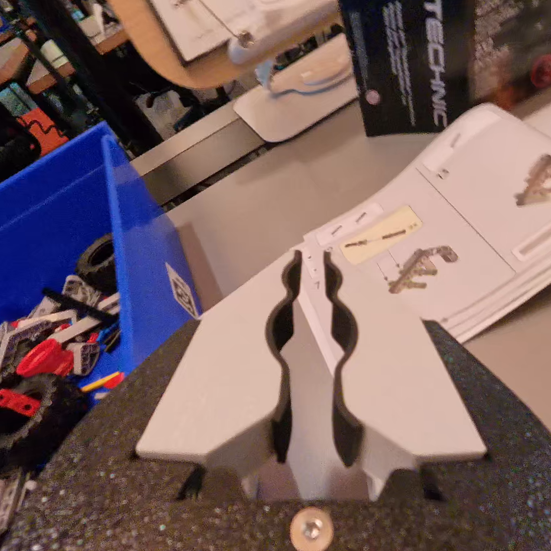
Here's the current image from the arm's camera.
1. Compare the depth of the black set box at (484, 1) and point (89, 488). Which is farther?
black set box at (484, 1)
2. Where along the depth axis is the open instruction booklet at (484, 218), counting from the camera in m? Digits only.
0.194
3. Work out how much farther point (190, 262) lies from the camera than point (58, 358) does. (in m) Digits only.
0.043
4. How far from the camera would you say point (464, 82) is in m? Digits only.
0.245
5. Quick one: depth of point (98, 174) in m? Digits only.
0.317
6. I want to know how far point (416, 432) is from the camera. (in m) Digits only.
0.064
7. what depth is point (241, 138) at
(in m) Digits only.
0.425
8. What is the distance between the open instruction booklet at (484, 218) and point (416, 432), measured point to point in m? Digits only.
0.174
